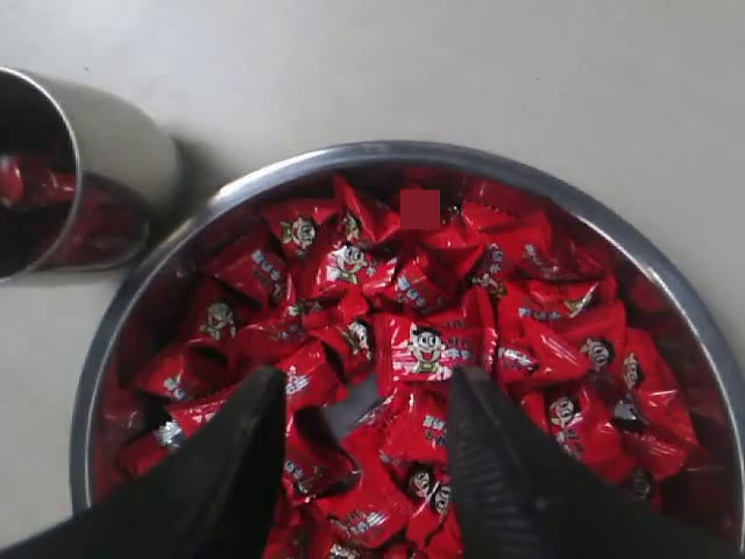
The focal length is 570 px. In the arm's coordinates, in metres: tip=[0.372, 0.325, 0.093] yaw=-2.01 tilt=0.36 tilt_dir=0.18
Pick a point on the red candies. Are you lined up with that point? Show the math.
Red candies: pixel (425, 342)
Where the gripper would land: (412, 334)
Gap right in the picture ≈ 0.004 m
Gap up in the picture ≈ -0.002 m
Picture right, in the arm's axes = (cos(yaw), sin(yaw)) = (cos(-2.01), sin(-2.01)) = (-0.425, -0.905)
Picture up, in the arm's axes = (-sin(yaw), cos(yaw)) = (0.905, -0.425)
Move = gap right · picture right + gap up · picture up = 0.004 · (-0.425, -0.905) + (-0.002) · (0.905, -0.425) = (-0.004, -0.003) m
Goal = tip + move = (0.372, 0.325) + (-0.004, -0.003) = (0.368, 0.322) m
Distance to move = √((-0.004)² + (-0.003)²) = 0.005 m
Lined up (within 0.02 m)? 0.005 < 0.02, so yes
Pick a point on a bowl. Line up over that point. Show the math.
Bowl: pixel (687, 316)
Where the gripper would land: (412, 334)
Gap right in the picture ≈ 0.086 m
Gap up in the picture ≈ 0.012 m
Picture right, in the arm's axes = (cos(yaw), sin(yaw)) = (cos(-2.01), sin(-2.01)) = (-0.425, -0.905)
Picture up, in the arm's axes = (-sin(yaw), cos(yaw)) = (0.905, -0.425)
Move = gap right · picture right + gap up · picture up = 0.086 · (-0.425, -0.905) + 0.012 · (0.905, -0.425) = (-0.026, -0.083) m
Goal = tip + move = (0.372, 0.325) + (-0.026, -0.083) = (0.346, 0.242) m
Distance to move = √((-0.026)² + (-0.083)²) = 0.087 m
Lined up to begin with (within 0.02 m)? 0.087 ≥ 0.02, so no
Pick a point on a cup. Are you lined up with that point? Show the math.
Cup: pixel (112, 153)
Where the gripper would land: (412, 334)
Gap right in the picture ≈ -0.090 m
Gap up in the picture ≈ 0.058 m
Picture right, in the arm's axes = (cos(yaw), sin(yaw)) = (cos(-2.01), sin(-2.01)) = (-0.425, -0.905)
Picture up, in the arm's axes = (-sin(yaw), cos(yaw)) = (0.905, -0.425)
Move = gap right · picture right + gap up · picture up = -0.090 · (-0.425, -0.905) + 0.058 · (0.905, -0.425) = (0.091, 0.057) m
Goal = tip + move = (0.372, 0.325) + (0.091, 0.057) = (0.463, 0.382) m
Distance to move = √(0.091² + 0.057²) = 0.107 m
Lined up (within 0.02 m)? 0.107 ≥ 0.02, so no
